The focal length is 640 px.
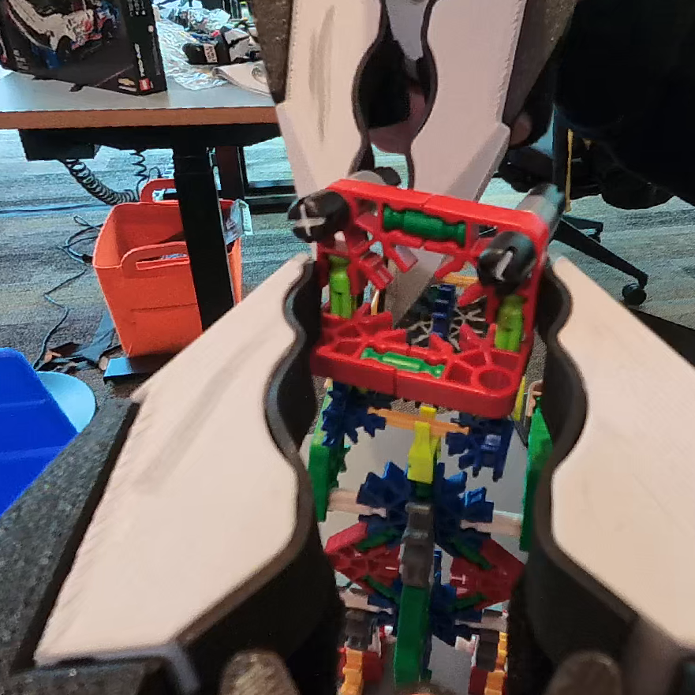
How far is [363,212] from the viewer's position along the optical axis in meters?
0.126

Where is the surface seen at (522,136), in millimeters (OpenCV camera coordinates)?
(56, -67, 192)

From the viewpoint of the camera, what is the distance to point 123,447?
0.089 metres

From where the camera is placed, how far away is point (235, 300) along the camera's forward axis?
1575 mm

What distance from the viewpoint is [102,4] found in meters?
1.241

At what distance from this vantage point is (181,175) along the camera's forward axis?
1.358 metres

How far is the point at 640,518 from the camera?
70 millimetres

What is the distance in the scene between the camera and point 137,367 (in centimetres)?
163.2

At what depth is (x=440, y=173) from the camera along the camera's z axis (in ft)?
0.533

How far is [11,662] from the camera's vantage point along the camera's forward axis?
6.6 centimetres
